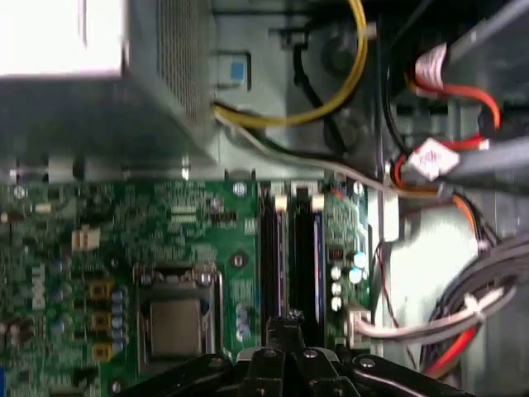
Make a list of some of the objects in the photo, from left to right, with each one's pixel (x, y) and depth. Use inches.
- green motherboard: [106, 288], 7.5 in
- yellow cable: [344, 93], 6.1 in
- green motherboard: [347, 240], 7.9 in
- red cable: [378, 260], 8.2 in
- yellow cable: [442, 372], 5.9 in
- red cable: [464, 339], 5.9 in
- red cable: [469, 92], 5.3 in
- red cable: [473, 142], 5.5 in

